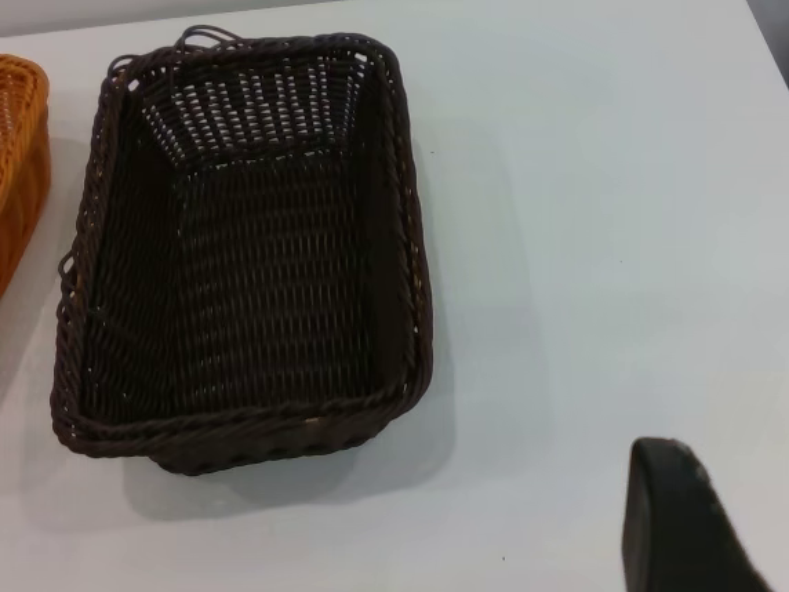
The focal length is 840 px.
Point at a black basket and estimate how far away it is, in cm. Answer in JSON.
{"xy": [240, 246], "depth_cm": 58.5}
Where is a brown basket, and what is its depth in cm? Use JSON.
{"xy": [21, 164], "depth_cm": 56.3}
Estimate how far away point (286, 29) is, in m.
0.71
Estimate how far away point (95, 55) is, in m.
0.70
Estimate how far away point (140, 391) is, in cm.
49.4
